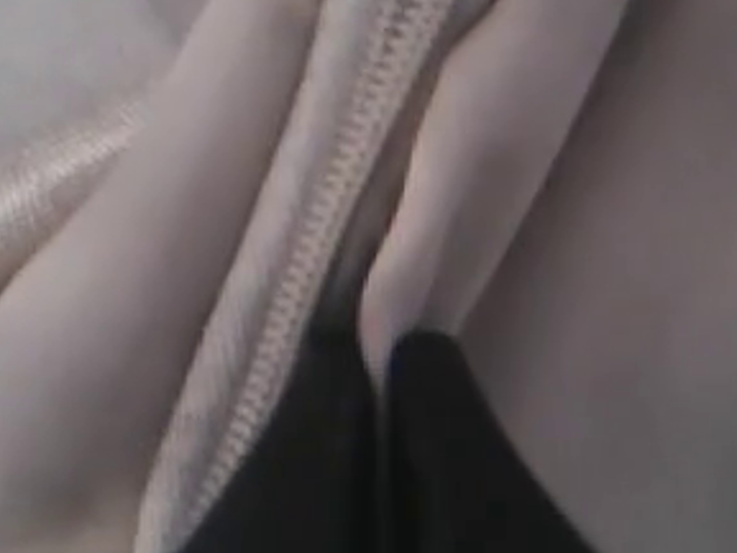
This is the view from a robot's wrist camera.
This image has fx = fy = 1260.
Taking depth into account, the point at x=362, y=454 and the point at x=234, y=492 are 11mm apart.
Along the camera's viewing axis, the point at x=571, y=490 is 187mm out.
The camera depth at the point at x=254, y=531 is 86mm.
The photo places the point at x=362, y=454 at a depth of 98mm.
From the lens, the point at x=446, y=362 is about 111mm away.
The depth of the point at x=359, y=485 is 95mm.
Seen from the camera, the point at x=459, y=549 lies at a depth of 84mm.
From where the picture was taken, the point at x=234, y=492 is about 91mm away.
